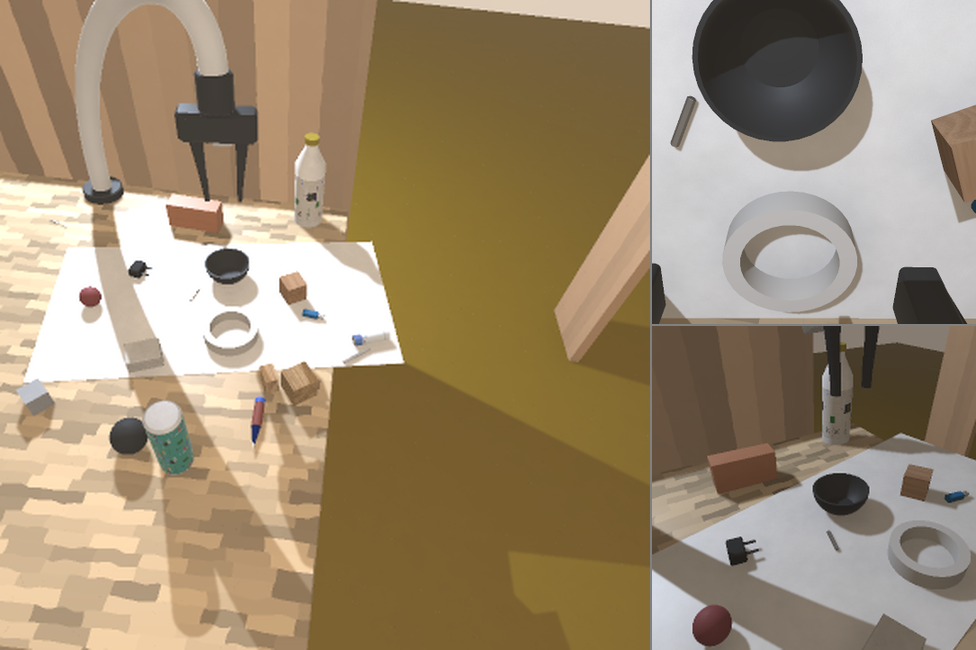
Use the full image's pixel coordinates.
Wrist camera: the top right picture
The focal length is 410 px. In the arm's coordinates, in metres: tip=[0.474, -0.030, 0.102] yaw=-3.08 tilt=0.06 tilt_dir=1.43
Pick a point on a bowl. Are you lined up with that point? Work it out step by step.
Bowl: pixel (777, 65)
Where the gripper would land: (789, 57)
Error right in the picture ≈ -0.007 m
Error up in the picture ≈ -0.006 m
Picture right, in the arm's axes = (cos(yaw), sin(yaw)) = (cos(-3.08), sin(-3.08)) = (-0.998, -0.062)
Picture up, in the arm's axes = (-sin(yaw), cos(yaw)) = (0.062, -0.998)
Move = error right * picture right + error up * picture up = -0.007 * (-0.998, -0.062) + (-0.006) * (0.062, -0.998) = (0.007, 0.006) m
Target = tip + move = (0.474, -0.030) + (0.007, 0.006) = (0.481, -0.024) m
Length of the move = sqrt(0.007^2 + 0.006^2) = 0.009 m
Lined up (within 0.02 m)? 0.009 < 0.02, so yes
